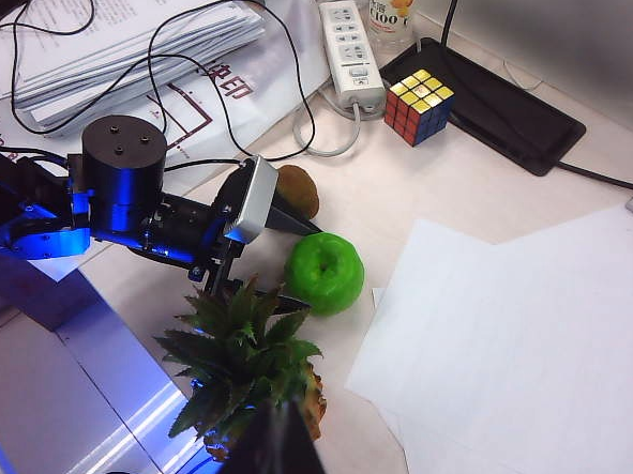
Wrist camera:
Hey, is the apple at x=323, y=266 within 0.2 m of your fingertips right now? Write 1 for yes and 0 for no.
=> 0
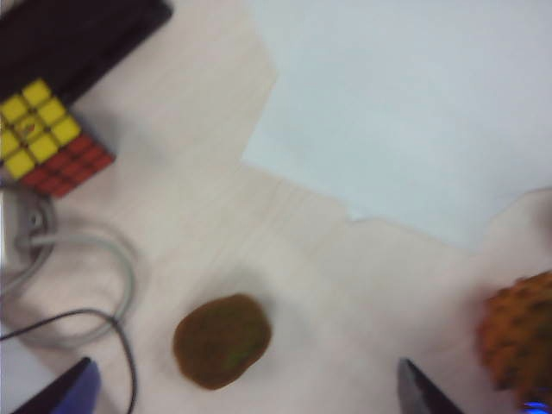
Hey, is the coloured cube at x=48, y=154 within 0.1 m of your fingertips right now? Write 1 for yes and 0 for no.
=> 0
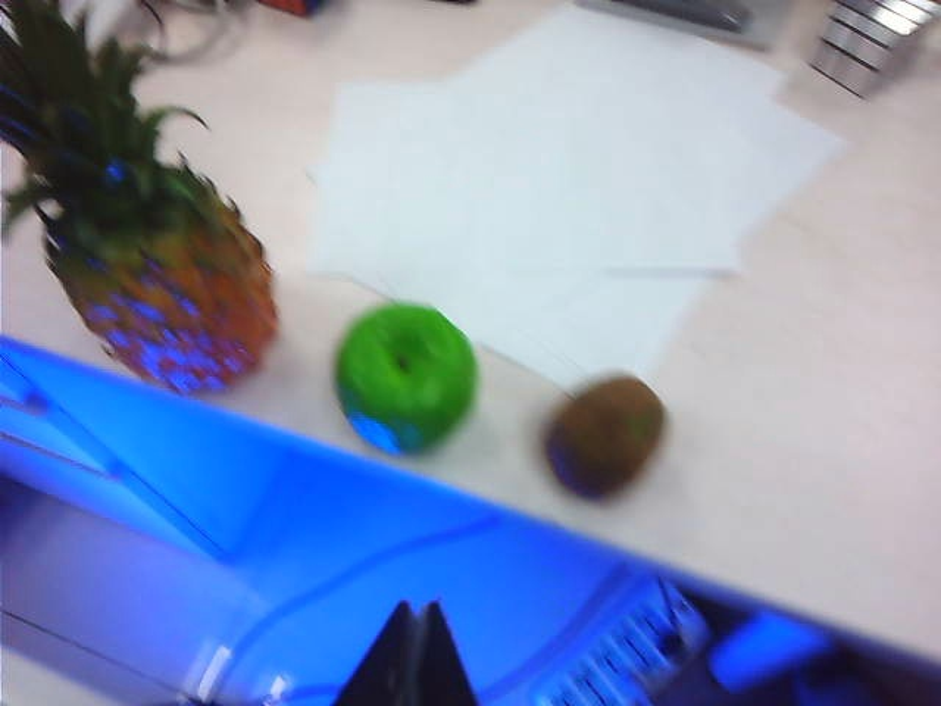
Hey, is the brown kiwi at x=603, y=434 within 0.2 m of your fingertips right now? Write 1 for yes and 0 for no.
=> 0
